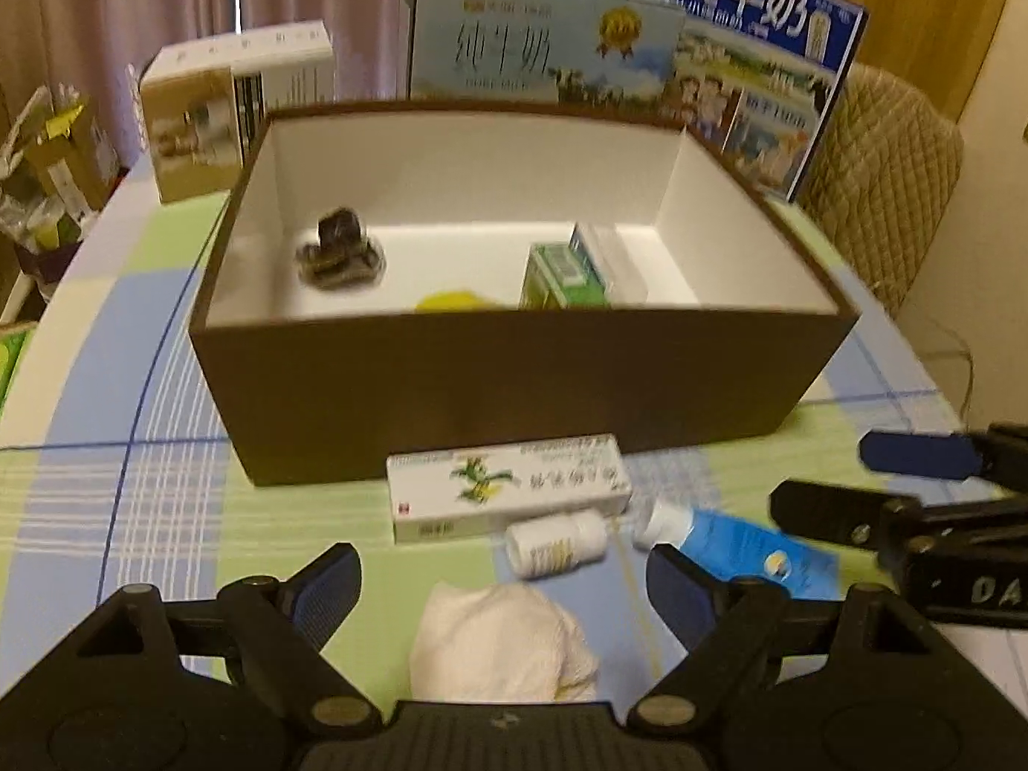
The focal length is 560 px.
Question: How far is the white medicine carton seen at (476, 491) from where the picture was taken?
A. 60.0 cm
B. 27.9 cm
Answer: B. 27.9 cm

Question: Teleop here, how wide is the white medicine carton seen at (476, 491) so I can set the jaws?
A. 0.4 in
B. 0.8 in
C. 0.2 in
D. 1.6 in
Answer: D. 1.6 in

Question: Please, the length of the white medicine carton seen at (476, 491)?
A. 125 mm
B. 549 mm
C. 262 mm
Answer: A. 125 mm

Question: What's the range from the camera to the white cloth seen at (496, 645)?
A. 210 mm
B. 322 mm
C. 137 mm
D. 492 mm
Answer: A. 210 mm

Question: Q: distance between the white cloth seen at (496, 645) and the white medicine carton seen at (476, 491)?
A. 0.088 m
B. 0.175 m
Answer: A. 0.088 m

